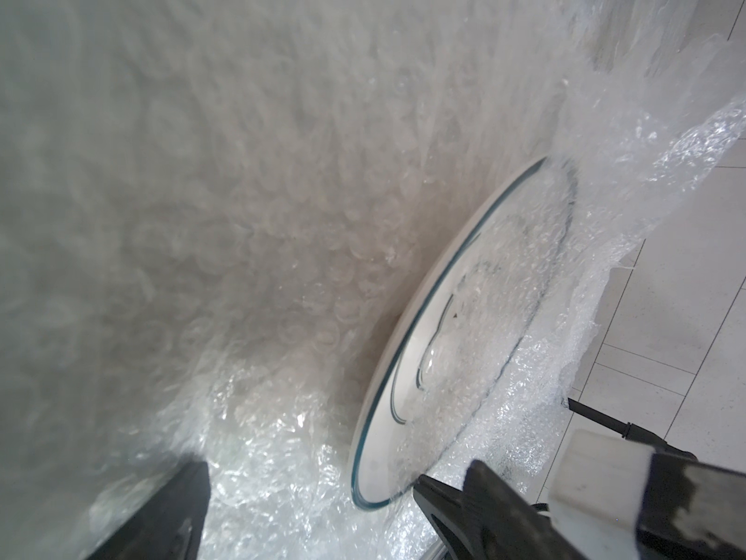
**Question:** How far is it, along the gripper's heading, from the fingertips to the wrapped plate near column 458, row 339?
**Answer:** 7.6 cm

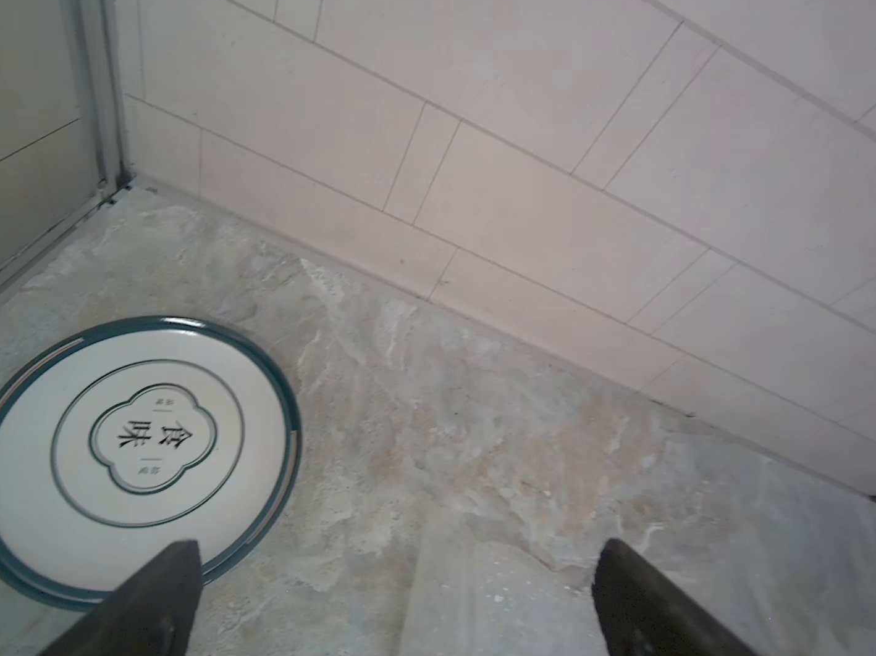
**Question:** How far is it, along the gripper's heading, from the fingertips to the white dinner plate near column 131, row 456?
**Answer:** 14.3 cm

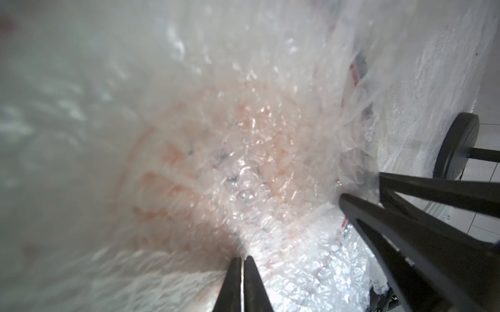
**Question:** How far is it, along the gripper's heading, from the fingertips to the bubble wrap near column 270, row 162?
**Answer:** 1.2 cm

